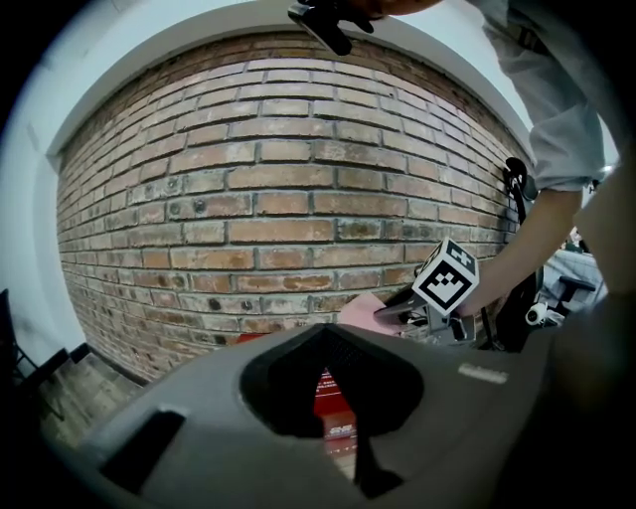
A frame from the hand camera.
How far does the spot at x=259, y=316 lie from the point of view of this shot in meters?
Answer:
0.344
What is the true 3D distance from the spot at x=345, y=135 to the spot at x=408, y=150 in meters?
Answer:
0.178
How far is the spot at x=408, y=150 from where the picture was taken in meters?
Answer:
0.318
depth from camera for the spot at x=194, y=281
[meters]
Answer:
0.308
